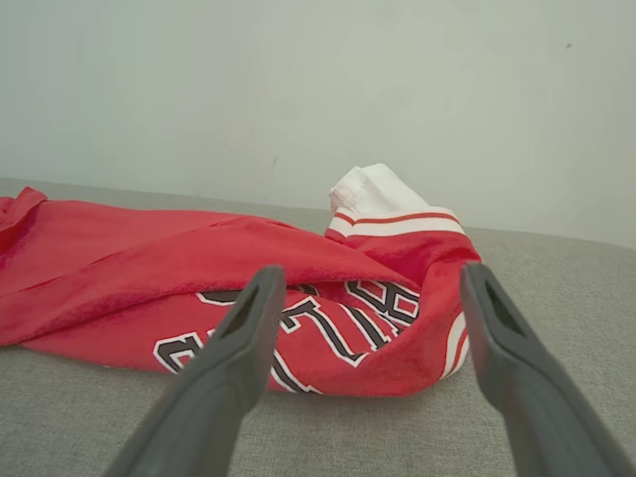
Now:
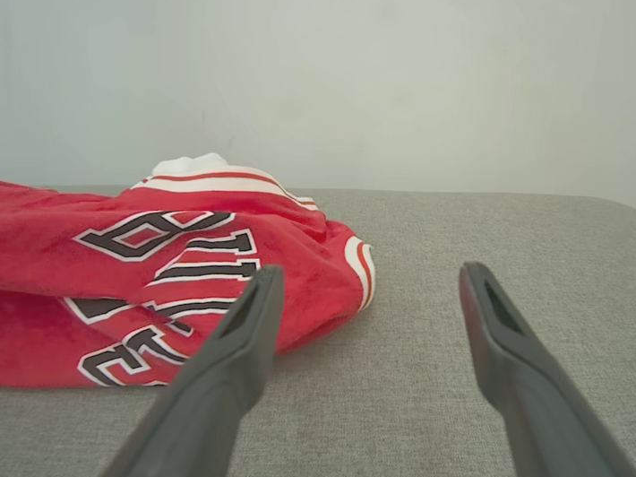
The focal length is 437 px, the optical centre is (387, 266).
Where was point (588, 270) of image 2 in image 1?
[612, 317]
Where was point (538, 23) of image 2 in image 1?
[578, 77]
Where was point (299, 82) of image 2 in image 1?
[348, 113]
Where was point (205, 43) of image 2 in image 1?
[265, 70]
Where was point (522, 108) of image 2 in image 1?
[556, 155]
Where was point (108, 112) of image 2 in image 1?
[168, 125]
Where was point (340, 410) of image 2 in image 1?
[380, 425]
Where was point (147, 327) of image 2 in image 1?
hidden
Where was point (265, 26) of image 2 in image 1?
[322, 60]
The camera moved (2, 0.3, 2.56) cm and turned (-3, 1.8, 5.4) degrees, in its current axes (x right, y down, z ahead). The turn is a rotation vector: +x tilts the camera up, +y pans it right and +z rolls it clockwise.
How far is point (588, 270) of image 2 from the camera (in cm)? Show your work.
In image 1: (612, 317)
Lens distortion: small
Without the rotation = (612, 317) rotated by (3, -1.8, -5.4) degrees = (597, 273)
Parallax in x = 597 − 588 = 9 px, too small to triangulate
Estimated depth ≈ 34.9 cm
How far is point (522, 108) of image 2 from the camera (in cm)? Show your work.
In image 1: (556, 155)
Lens distortion: small
Without the rotation = (556, 155) rotated by (3, -1.8, -5.4) degrees = (531, 117)
Parallax in x = 531 − 522 = 9 px, too small to triangulate
Estimated depth ≈ 62.1 cm
